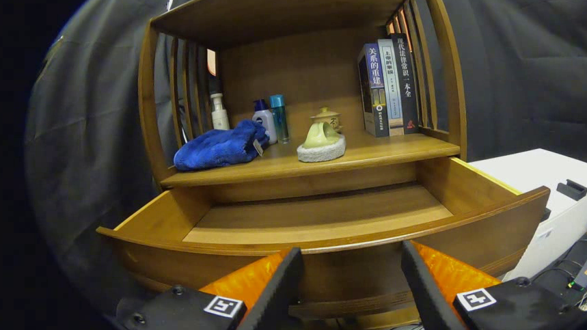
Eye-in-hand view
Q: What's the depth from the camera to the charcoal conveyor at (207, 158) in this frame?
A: charcoal conveyor not visible
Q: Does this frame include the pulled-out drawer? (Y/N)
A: Y
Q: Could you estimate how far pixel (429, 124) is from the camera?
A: 40.5 cm
